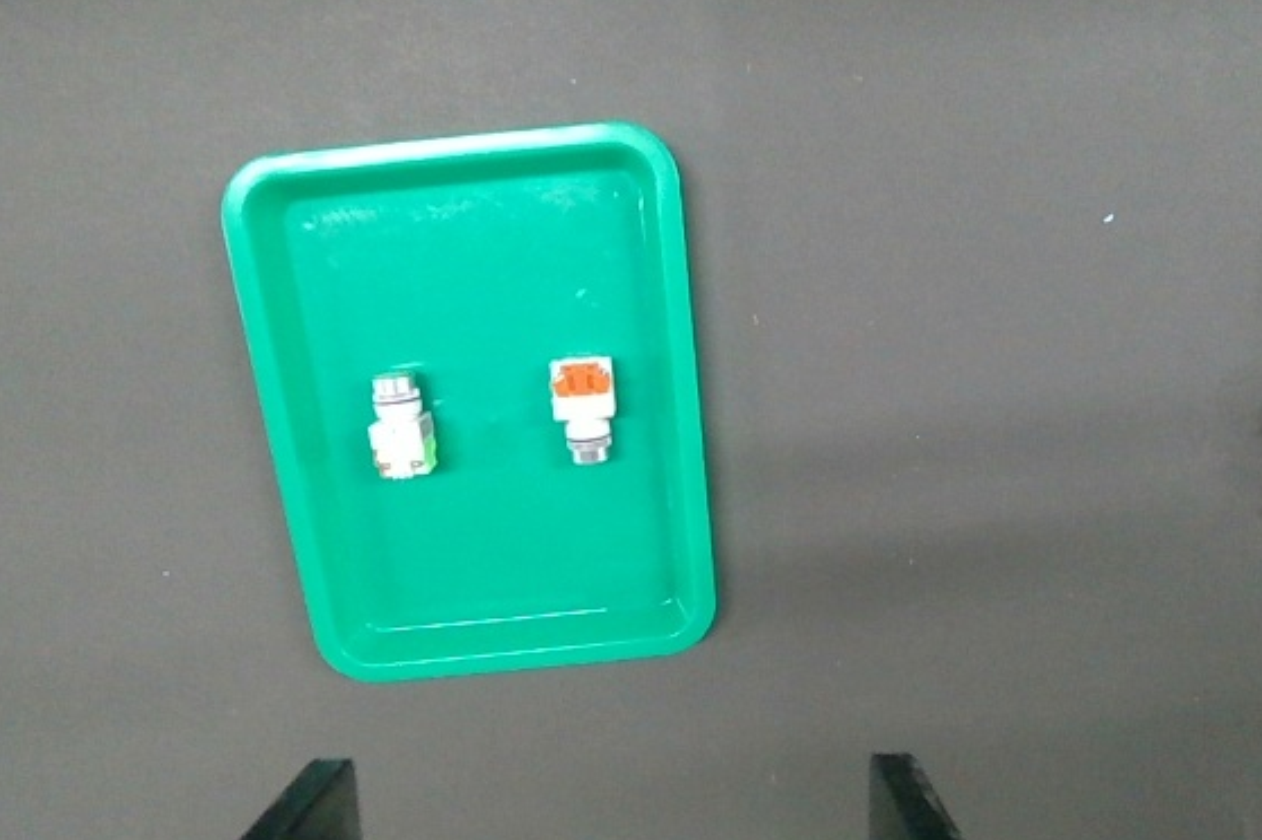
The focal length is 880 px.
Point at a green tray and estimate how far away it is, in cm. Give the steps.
Location: (468, 260)
Endpoints: (445, 140), (495, 669)
Size in the image = sqrt((495 - 445)**2 + (669 - 140)**2) = 531 px
Actual size ~ 32.9 cm
Depth = focal length * actual size / size in the image = 880 * 32.9 / 531 = 54.5 cm
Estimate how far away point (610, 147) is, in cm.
49.9
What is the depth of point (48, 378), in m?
0.547
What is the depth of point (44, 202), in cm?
51.8
